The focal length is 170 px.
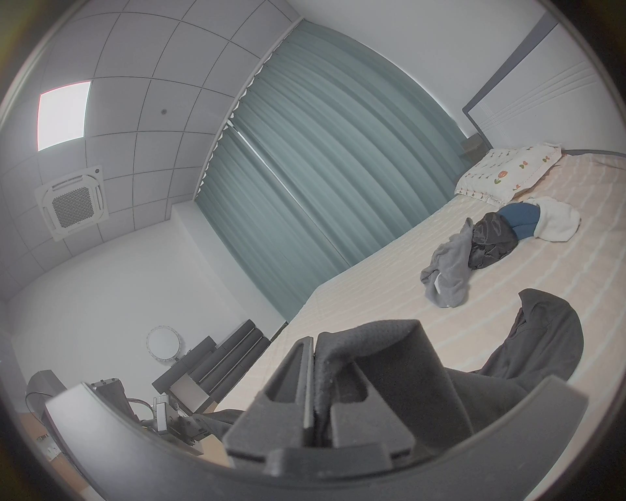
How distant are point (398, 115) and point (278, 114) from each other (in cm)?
125.9

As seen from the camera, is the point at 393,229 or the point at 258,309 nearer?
the point at 393,229

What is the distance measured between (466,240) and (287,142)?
185.5 centimetres

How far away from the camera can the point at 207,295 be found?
2.415m

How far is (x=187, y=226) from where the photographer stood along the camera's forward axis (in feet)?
7.960

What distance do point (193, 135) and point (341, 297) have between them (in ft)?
8.569

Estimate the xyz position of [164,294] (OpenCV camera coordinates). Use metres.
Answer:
(-2.216, 0.641, 1.974)

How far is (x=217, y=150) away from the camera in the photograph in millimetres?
2085

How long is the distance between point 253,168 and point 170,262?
2.016 m

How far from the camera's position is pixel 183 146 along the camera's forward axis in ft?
5.492

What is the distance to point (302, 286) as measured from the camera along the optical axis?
231.7 cm

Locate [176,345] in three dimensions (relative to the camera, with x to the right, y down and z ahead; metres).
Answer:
(-1.892, 1.305, 1.739)

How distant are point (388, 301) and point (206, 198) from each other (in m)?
3.126

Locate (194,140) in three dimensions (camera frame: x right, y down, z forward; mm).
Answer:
(-1612, -1508, 1747)

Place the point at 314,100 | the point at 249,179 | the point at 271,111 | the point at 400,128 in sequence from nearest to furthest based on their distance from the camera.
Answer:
the point at 400,128 < the point at 314,100 < the point at 271,111 < the point at 249,179

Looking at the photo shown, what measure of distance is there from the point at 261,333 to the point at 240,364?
0.594 m

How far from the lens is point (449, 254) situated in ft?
1.332

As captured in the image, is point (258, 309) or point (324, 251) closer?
point (324, 251)

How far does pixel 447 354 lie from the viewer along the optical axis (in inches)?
10.58

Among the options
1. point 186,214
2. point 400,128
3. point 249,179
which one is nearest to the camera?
point 400,128

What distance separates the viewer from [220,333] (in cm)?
224.6

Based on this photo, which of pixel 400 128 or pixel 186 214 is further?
pixel 186 214

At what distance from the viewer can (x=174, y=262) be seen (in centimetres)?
229.4
